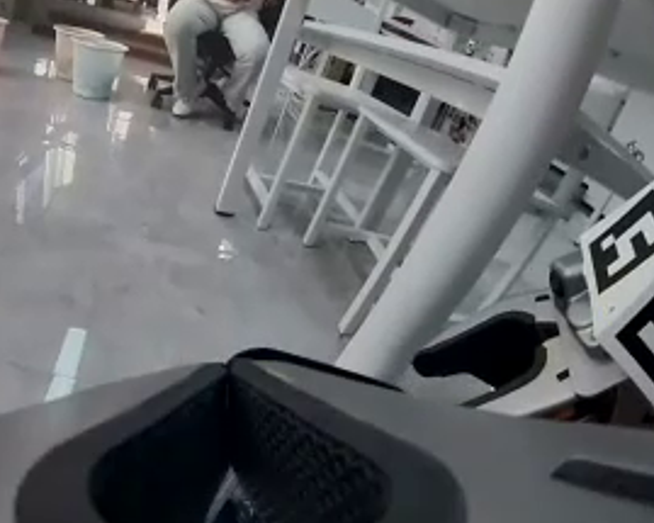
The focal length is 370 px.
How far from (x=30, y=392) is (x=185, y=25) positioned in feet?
5.163

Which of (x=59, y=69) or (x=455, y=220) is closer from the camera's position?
(x=455, y=220)

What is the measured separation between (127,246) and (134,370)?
32.4 centimetres

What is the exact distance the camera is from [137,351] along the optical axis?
0.559 metres

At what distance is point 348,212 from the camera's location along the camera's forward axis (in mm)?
1283

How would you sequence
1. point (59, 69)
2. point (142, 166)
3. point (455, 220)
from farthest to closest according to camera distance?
point (59, 69) → point (142, 166) → point (455, 220)

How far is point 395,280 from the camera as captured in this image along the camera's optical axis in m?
0.397

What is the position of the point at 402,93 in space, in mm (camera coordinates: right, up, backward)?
(921, 1849, -3972)

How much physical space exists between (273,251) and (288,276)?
98 millimetres

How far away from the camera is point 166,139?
4.259 feet

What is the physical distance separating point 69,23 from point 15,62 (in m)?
1.501

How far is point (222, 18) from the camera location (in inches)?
55.79

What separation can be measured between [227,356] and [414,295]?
39.9 centimetres

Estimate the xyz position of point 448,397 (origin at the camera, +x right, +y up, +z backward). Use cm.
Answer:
(27.9, -30.9, -85.7)

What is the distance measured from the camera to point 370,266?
1156mm

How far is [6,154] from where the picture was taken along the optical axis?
74.5 cm

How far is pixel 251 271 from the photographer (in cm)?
87.9

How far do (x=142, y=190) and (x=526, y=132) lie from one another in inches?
37.42

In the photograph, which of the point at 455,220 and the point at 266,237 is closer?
the point at 455,220

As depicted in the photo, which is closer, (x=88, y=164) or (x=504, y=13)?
(x=504, y=13)

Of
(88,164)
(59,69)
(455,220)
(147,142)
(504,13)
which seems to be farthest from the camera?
(59,69)

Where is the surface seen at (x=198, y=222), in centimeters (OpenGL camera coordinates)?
(-34.1, 9.9, -94.0)

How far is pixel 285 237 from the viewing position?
108.8cm
